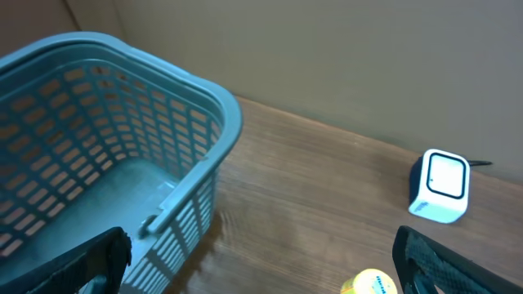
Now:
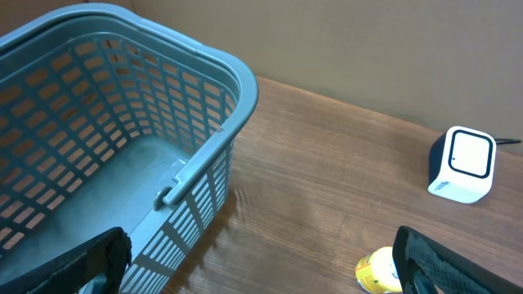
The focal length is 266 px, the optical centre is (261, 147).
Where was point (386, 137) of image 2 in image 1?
[368, 159]
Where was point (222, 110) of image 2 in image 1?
[208, 136]
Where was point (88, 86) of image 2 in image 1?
[75, 111]
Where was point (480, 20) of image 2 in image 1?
[448, 53]
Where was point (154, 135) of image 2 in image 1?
[140, 157]
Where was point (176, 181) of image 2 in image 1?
[161, 210]
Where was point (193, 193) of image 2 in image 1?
[178, 219]
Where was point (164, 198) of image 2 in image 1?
[149, 227]
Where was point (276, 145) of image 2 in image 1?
[262, 167]
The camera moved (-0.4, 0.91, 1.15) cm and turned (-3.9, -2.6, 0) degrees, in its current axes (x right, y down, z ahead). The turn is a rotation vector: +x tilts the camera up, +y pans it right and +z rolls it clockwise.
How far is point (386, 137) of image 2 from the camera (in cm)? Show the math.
In image 1: (368, 159)
Lens distortion: small
Without the rotation = (368, 159) rotated by (3.9, 2.6, 0) degrees = (382, 141)
Parallax in x = 382 - 386 = -4 px, too small to triangulate
Depth by eye: about 60.0 cm
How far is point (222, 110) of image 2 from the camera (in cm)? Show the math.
In image 1: (208, 136)
Lens distortion: small
Without the rotation = (208, 136) rotated by (3.9, 2.6, 0) degrees = (220, 118)
Parallax in y = 118 - 110 = 8 px, too small to triangulate
Depth by eye: about 34.9 cm
